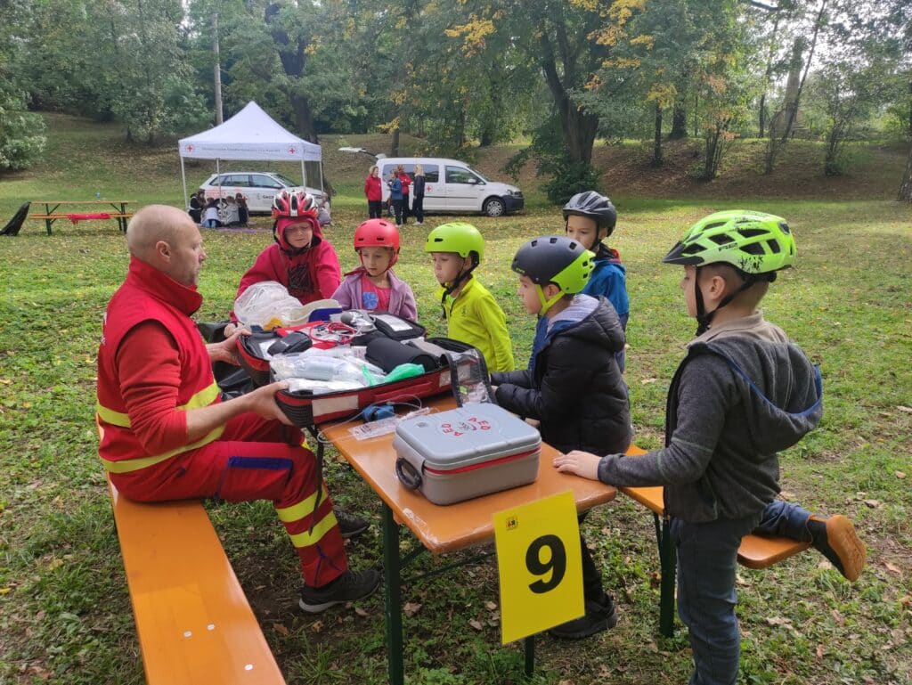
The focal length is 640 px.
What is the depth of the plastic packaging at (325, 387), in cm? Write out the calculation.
Opposite edges: (285, 381), (365, 386)
Real span ~ 32.5 cm
Span in the image = sqrt((365 - 285)**2 + (386 - 381)**2) = 80 px
Depth = focal length * real span / span in the image = 640 * 32.5 / 80 = 260.0 cm
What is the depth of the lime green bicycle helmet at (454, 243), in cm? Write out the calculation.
Opposite edges: (428, 235), (484, 250)
Real span ~ 33.0 cm
Span in the image = sqrt((484 - 428)**2 + (250 - 235)**2) = 58 px
Depth = focal length * real span / span in the image = 640 * 33.0 / 58 = 364.1 cm
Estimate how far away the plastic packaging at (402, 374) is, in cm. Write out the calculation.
Opposite edges: (384, 379), (425, 369)
Real span ~ 17.8 cm
Span in the image = sqrt((425 - 384)**2 + (379 - 369)**2) = 42 px
Depth = focal length * real span / span in the image = 640 * 17.8 / 42 = 271.2 cm
